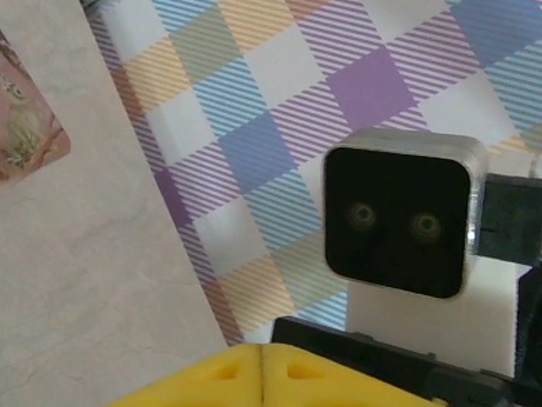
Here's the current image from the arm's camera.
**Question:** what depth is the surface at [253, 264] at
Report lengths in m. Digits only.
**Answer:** 0.765

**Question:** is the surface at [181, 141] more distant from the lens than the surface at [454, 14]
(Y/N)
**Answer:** Y.

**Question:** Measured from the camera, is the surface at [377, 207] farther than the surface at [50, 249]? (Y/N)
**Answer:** N.

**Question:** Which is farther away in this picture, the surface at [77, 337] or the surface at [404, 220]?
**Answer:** surface at [77, 337]

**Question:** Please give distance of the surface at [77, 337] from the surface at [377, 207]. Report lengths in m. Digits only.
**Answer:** 0.391

